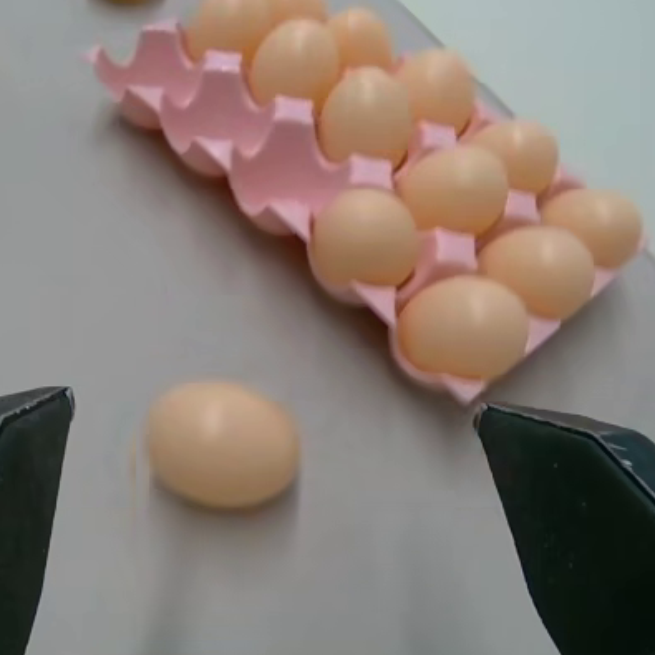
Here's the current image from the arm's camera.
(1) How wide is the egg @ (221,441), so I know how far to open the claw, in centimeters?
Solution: 4.6
